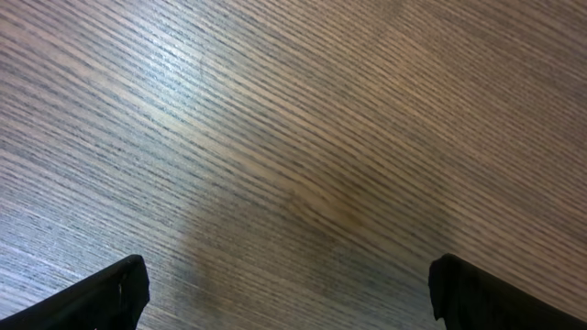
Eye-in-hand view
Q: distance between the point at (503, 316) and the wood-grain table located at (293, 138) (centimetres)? 8.6 cm
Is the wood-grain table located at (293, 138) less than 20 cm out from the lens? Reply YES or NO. YES
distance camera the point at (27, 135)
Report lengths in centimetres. 11.3 cm
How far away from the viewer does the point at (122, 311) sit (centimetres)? 8.2 cm
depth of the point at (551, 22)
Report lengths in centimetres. 13.0 cm
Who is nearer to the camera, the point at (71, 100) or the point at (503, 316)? The point at (503, 316)
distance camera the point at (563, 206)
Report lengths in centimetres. 13.2 cm
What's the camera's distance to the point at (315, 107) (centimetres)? 12.2 cm
